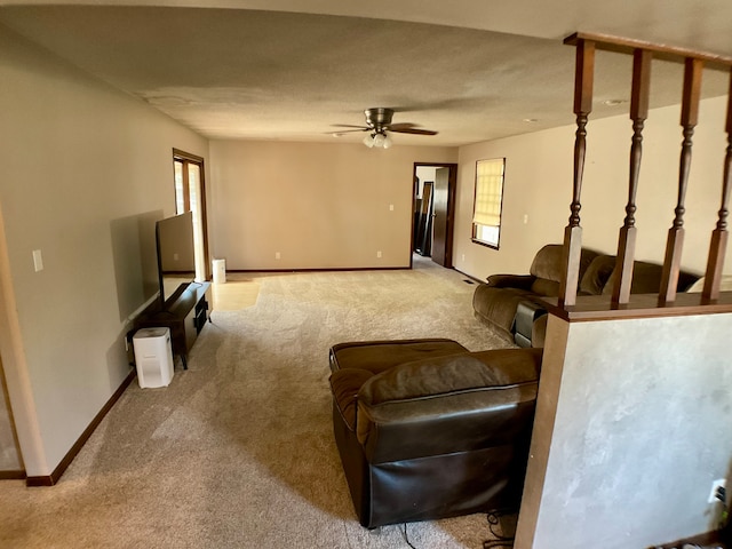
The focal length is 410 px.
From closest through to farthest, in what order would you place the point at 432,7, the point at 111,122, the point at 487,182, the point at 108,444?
the point at 432,7
the point at 108,444
the point at 111,122
the point at 487,182

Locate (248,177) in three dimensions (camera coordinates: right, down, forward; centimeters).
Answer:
(-203, -167, 714)

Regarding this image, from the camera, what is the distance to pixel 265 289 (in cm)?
623

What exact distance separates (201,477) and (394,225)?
20.0 ft

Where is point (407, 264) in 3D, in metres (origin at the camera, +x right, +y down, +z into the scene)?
(0.81, -0.19, 7.99)

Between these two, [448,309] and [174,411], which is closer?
[174,411]

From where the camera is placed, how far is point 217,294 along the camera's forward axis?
5.98 meters

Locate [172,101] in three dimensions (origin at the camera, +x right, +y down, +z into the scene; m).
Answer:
(-1.73, -1.55, 3.68)

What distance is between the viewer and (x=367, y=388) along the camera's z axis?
5.24ft

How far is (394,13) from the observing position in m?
1.48

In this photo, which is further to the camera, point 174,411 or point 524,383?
point 174,411

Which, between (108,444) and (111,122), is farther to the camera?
(111,122)

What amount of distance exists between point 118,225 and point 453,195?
611 cm

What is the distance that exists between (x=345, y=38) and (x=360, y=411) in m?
1.79

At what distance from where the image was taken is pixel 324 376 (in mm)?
3443

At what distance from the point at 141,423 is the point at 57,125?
6.25 feet

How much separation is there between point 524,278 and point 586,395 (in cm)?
353

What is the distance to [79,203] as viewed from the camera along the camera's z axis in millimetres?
2559

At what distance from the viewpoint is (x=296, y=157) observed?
722 centimetres

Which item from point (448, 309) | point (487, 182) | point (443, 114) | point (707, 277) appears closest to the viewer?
point (707, 277)

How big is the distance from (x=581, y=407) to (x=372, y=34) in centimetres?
191

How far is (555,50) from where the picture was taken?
221cm

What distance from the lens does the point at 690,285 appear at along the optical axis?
10.5 feet
